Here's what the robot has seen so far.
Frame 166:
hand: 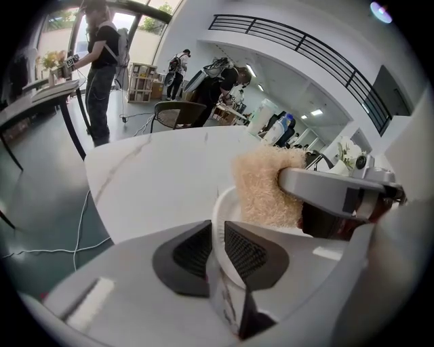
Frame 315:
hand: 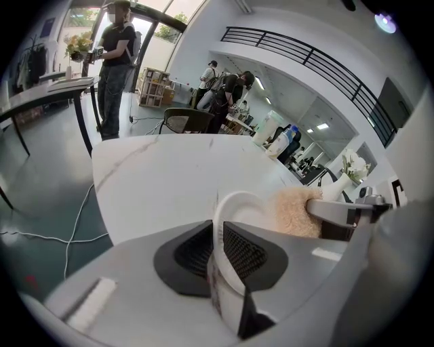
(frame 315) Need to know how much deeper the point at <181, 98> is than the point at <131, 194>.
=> The gap is 300.5 cm.
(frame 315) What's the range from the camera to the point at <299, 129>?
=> 465.6 cm or so.
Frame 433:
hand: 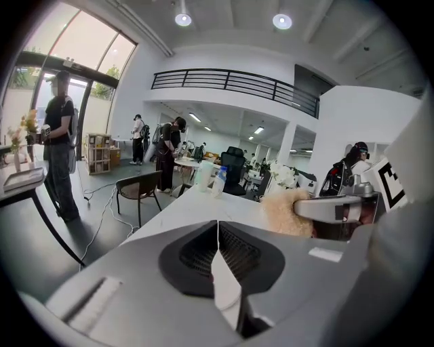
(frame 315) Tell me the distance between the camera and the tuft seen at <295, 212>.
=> About 13.3 cm.
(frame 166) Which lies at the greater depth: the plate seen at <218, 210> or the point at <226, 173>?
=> The more distant is the point at <226, 173>.
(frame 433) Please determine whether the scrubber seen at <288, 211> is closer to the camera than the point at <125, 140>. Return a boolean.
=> true
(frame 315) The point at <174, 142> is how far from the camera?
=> Maybe 19.0 cm.
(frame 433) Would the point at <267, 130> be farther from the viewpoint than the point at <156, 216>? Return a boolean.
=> true
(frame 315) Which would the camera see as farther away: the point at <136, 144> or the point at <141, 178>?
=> The point at <136, 144>, it's more distant.
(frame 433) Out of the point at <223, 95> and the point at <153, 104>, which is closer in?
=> Pretty sure it's the point at <223, 95>.
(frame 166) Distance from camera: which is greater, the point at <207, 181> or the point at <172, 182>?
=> The point at <207, 181> is deeper.
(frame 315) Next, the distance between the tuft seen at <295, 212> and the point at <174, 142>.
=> Roughly 25.0 cm in a straight line.
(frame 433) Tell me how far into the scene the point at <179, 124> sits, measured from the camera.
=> The camera is 166.7 cm from the point at <179, 124>.
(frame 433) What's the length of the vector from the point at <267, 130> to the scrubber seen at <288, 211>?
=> About 493.7 cm apart.
